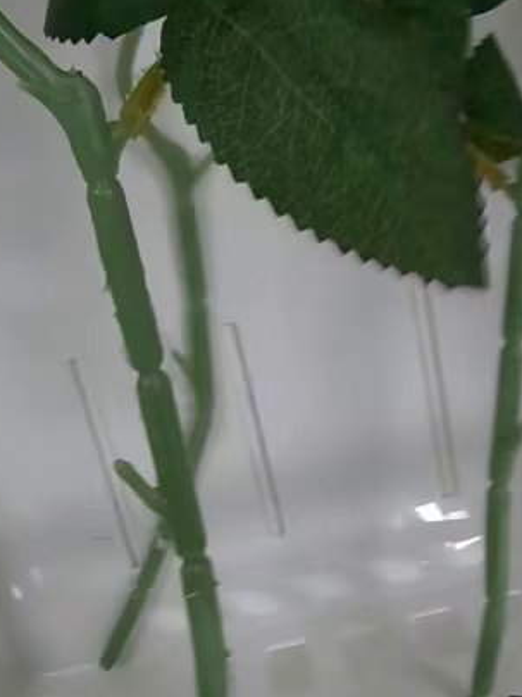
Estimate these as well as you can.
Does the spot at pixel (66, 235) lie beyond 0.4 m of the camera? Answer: Nope
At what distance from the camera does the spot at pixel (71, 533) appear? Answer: 0.228 m
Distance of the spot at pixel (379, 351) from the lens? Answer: 0.219 m
